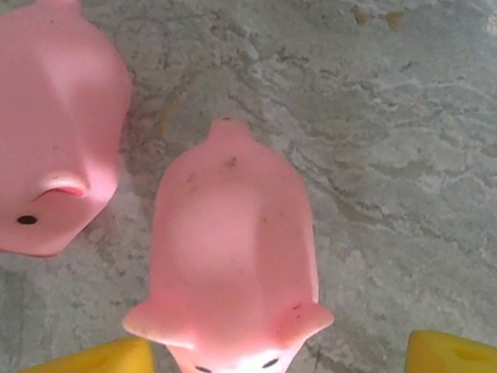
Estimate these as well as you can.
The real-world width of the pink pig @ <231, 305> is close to 35 millimetres.
